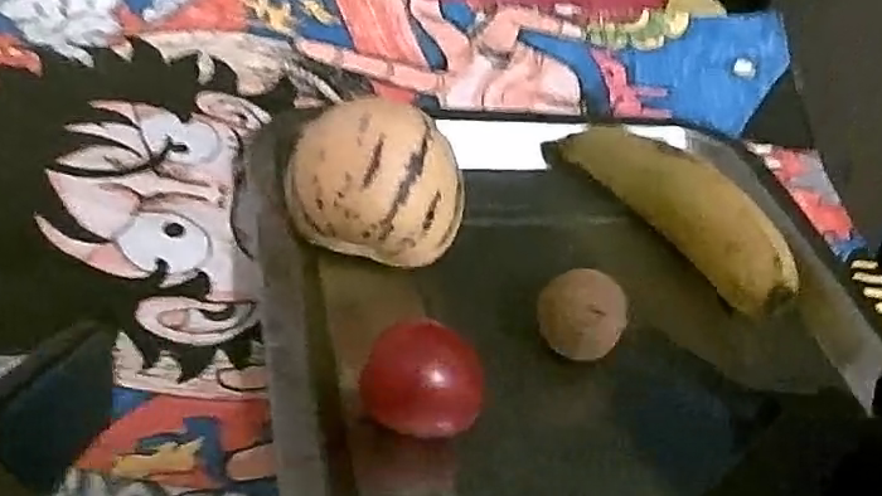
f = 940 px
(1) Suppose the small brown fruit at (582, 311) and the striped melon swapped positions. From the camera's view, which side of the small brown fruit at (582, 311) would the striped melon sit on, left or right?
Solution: right
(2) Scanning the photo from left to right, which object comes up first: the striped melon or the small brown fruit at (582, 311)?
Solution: the striped melon
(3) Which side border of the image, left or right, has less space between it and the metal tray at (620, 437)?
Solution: right
